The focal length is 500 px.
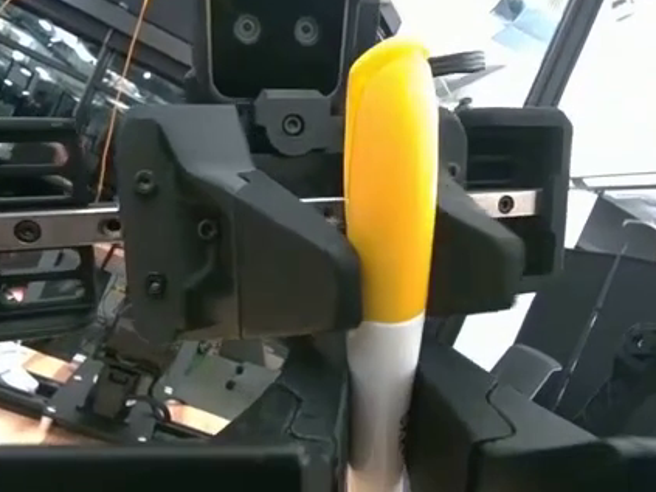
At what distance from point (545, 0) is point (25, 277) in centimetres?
298.9

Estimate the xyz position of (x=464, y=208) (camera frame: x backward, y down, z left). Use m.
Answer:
(-0.098, -0.007, -0.027)

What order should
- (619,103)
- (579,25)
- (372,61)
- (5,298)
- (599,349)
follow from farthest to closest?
(619,103) > (599,349) > (579,25) > (5,298) > (372,61)

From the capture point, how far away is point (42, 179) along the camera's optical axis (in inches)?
5.47

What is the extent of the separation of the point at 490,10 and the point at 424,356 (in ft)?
10.28

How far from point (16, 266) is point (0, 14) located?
4.84 metres

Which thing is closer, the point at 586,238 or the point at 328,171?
the point at 328,171

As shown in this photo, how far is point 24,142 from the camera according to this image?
135mm

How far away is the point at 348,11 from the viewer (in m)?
0.16

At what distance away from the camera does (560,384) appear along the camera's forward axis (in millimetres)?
2049

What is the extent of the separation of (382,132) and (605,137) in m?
3.42

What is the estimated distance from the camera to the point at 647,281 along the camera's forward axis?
2241 millimetres

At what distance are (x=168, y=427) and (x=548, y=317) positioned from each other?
8.196 feet

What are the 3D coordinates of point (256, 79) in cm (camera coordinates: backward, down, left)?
(-16.5, -5.4, 2.3)

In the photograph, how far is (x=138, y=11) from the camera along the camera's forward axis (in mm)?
4077

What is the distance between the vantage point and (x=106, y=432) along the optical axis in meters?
0.58

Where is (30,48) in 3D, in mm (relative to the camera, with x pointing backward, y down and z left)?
(-3959, -1553, 2350)

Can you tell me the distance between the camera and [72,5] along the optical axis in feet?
13.02

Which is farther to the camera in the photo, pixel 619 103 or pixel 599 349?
pixel 619 103

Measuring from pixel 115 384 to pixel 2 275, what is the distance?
0.52m

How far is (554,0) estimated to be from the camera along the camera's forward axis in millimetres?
2545

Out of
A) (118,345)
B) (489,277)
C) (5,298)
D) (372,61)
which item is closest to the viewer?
(372,61)

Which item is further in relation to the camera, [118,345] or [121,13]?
[121,13]
